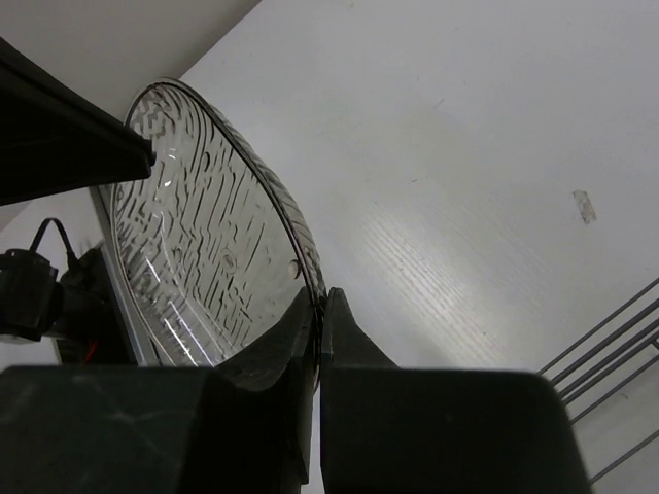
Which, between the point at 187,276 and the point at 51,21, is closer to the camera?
the point at 187,276

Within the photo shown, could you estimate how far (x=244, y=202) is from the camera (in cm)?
16.4

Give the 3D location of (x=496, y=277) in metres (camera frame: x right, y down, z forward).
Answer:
(0.130, 0.027, 0.332)

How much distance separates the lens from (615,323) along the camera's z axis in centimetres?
28.8

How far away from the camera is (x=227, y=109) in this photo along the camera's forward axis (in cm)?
55.0

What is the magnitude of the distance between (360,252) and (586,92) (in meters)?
0.249

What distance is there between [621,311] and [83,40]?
69.0cm

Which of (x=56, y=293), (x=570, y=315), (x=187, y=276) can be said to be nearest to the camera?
(x=187, y=276)

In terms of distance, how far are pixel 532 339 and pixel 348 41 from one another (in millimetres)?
403

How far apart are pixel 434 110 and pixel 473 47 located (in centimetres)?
8.3

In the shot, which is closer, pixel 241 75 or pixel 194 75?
pixel 241 75

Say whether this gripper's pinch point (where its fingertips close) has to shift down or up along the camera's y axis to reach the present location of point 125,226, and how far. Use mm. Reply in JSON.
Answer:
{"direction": "up", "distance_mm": 28}

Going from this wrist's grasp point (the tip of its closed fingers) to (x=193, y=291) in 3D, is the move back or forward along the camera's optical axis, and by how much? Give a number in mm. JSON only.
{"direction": "forward", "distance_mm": 52}

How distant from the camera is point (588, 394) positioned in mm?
279

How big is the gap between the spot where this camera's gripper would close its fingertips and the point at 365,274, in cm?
23.4

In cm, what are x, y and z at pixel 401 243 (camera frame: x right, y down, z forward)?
(5.8, -0.1, 37.8)

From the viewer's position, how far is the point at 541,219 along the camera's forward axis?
33.4 cm

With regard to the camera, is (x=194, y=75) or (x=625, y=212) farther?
(x=194, y=75)

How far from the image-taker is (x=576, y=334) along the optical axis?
11.62 inches

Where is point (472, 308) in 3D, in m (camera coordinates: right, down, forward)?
(0.110, 0.053, 0.331)

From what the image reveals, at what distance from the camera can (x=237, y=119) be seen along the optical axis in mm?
534

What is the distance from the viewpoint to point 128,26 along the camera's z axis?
0.560 meters

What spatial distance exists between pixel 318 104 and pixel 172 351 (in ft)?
1.187

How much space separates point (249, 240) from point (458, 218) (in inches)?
9.61

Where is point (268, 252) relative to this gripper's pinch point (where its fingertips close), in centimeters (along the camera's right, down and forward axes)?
(-2.2, -1.6, 1.3)

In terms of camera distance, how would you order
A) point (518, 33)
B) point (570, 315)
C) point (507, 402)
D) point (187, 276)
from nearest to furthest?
point (507, 402) → point (187, 276) → point (570, 315) → point (518, 33)

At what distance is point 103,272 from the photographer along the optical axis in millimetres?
518
